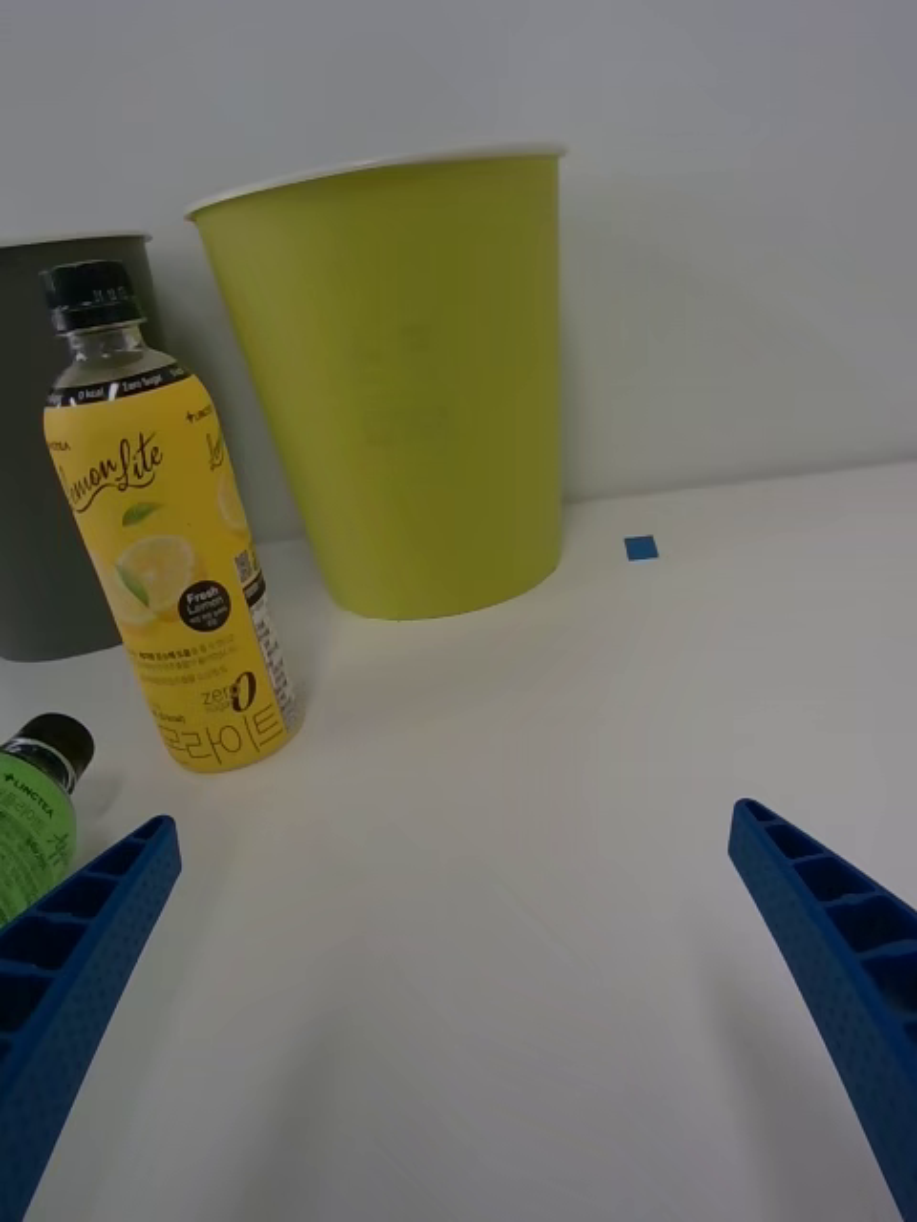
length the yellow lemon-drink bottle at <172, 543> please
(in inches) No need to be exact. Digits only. 8
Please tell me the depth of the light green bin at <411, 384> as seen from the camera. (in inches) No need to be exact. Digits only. 15
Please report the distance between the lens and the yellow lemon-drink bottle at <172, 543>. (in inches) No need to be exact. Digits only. 11
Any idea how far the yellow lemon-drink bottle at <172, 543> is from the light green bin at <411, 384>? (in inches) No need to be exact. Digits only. 6
